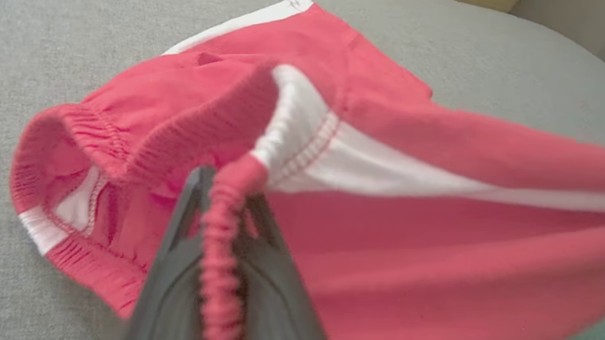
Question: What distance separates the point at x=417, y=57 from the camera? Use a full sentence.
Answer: The camera sees the point at x=417, y=57 at a depth of 426 mm.

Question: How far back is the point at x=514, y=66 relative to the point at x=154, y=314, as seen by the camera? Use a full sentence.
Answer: The depth of the point at x=514, y=66 minus the depth of the point at x=154, y=314 comes out to 442 mm.

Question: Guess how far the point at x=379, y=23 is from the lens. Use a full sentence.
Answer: The camera's distance to the point at x=379, y=23 comes out to 447 mm.

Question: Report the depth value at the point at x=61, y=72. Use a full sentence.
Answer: The camera's distance to the point at x=61, y=72 comes out to 241 mm.

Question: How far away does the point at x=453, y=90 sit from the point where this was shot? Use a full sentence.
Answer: In camera coordinates, the point at x=453, y=90 has a depth of 407 mm.

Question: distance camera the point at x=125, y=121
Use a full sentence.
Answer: From the lens, the point at x=125, y=121 is about 168 mm away.

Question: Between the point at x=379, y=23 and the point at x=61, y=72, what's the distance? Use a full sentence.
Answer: Taking depth into account, the point at x=379, y=23 and the point at x=61, y=72 are 308 mm apart.

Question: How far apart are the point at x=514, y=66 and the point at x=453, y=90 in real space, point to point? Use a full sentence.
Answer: The 3D distance between the point at x=514, y=66 and the point at x=453, y=90 comes to 142 mm.

